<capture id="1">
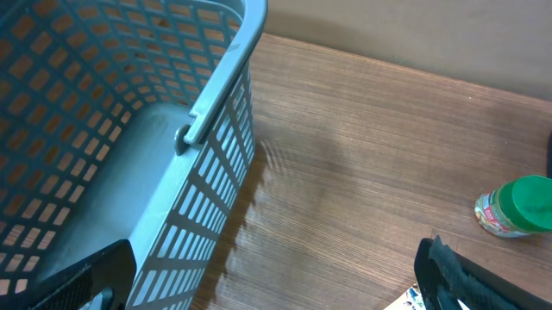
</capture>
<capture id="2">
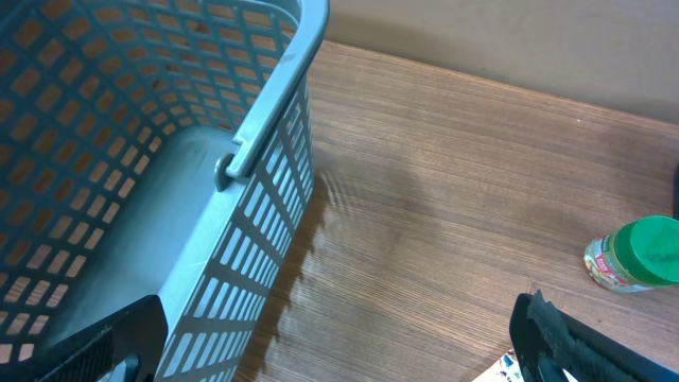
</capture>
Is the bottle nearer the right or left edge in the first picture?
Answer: right
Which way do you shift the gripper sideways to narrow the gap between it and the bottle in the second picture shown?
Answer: right
